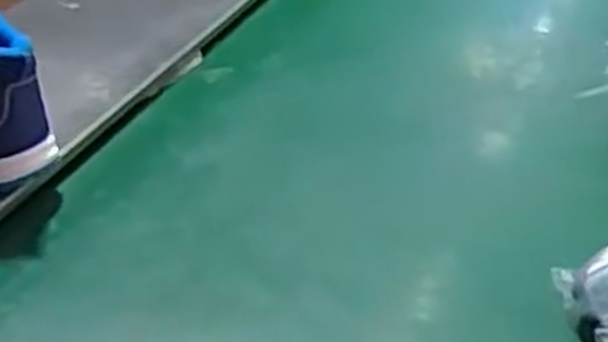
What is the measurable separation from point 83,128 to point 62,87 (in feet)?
0.224

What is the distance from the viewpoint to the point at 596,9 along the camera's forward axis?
4.318ft

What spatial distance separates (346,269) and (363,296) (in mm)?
36

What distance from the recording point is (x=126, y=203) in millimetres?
936

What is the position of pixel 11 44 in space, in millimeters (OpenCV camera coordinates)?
(-248, -108, 864)

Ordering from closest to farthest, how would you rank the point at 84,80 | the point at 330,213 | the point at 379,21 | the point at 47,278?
the point at 47,278 < the point at 330,213 < the point at 84,80 < the point at 379,21

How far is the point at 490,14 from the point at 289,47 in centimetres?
31.2

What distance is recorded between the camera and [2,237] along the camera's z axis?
0.878 meters

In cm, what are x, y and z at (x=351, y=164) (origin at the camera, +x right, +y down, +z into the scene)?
(4.8, -0.7, 101.9)

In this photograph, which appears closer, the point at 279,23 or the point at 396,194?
the point at 396,194

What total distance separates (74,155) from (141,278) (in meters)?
0.181

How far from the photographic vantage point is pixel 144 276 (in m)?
0.852

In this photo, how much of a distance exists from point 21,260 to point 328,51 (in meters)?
0.528

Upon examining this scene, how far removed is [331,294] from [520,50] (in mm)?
543

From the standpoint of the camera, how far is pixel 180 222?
922 millimetres

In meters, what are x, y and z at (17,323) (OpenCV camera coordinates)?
(-0.220, 0.117, 0.790)

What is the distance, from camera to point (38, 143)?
2.930ft

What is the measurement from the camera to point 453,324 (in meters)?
0.819

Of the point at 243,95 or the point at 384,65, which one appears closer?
the point at 243,95

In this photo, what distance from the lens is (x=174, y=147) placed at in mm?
1019

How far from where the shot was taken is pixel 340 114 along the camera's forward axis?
43.63 inches

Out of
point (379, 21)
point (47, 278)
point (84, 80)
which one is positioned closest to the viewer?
point (47, 278)

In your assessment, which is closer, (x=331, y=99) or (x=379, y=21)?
(x=331, y=99)
